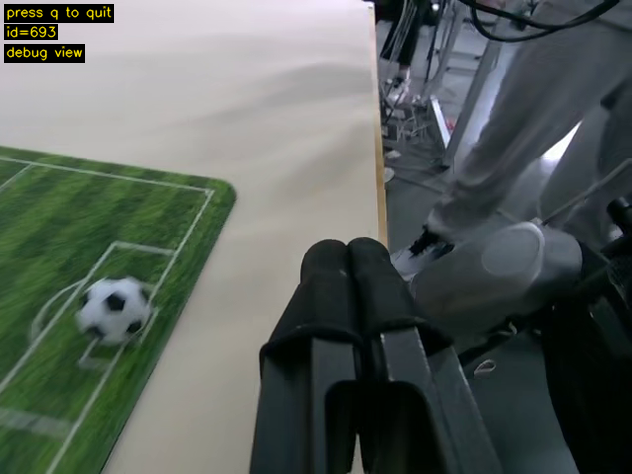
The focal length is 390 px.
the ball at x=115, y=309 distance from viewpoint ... 5.2 in
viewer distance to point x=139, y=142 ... 9.4 in
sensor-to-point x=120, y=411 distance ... 4.6 in
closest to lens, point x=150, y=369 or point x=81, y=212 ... point x=150, y=369
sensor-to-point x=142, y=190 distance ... 7.9 in
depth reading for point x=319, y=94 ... 12.1 in
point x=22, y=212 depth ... 7.2 in
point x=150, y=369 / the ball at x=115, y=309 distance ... 0.9 in
